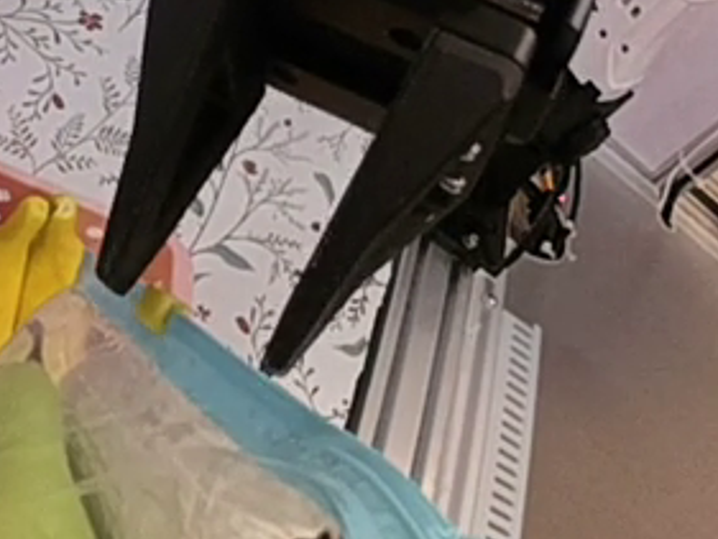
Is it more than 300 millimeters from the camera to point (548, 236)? Yes.
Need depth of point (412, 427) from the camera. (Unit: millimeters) From the viewpoint of this photo, point (412, 427) is 519 millimeters away.
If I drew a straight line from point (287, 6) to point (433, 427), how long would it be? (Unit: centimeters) A straight line from point (287, 6) to point (433, 427) would be 38 centimeters long.
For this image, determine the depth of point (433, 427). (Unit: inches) In this image, the depth of point (433, 427) is roughly 21 inches.
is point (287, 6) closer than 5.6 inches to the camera No.
